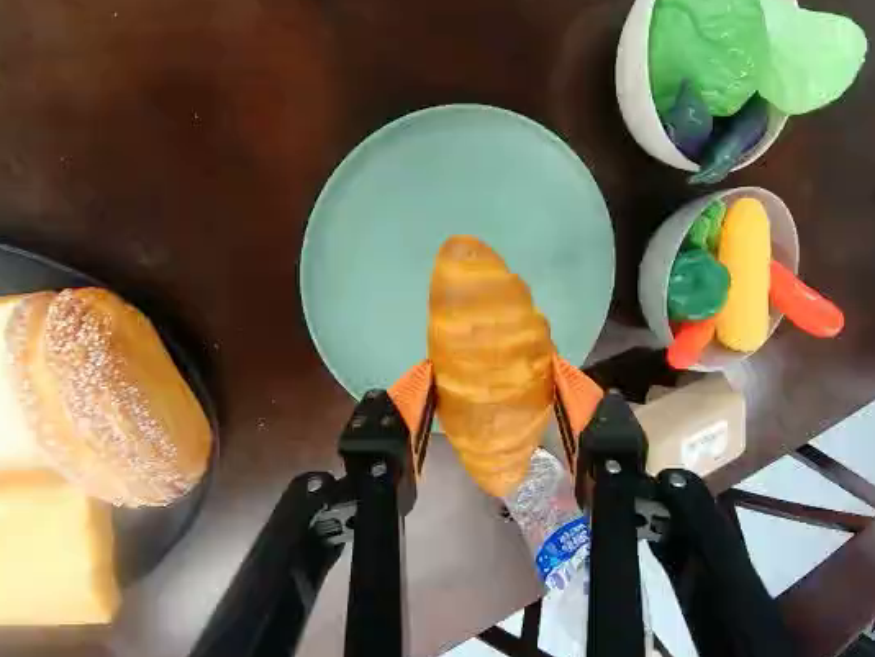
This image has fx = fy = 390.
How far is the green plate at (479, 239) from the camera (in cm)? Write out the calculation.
Actual span ~ 24.2 cm
Opposite edges: (300, 267), (608, 219)
Apparent span = sqrt((608 - 300)**2 + (267 - 219)**2) = 312 px
Depth = focal length * actual span / apparent span = 390 * 24.2 / 312 = 30.2 cm
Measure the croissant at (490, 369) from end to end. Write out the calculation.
Actual span ~ 12.5 cm
Opposite edges: (490, 248), (490, 492)
Apparent span = 492 - 248 = 244 px
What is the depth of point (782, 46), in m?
0.265
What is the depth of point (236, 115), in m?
0.240
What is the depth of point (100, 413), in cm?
18.8
